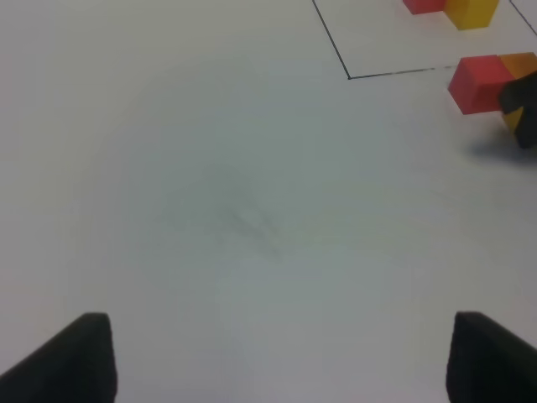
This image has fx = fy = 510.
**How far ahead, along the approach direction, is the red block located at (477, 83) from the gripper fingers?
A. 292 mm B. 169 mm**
A. 292 mm

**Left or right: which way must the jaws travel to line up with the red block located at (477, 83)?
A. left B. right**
B. right

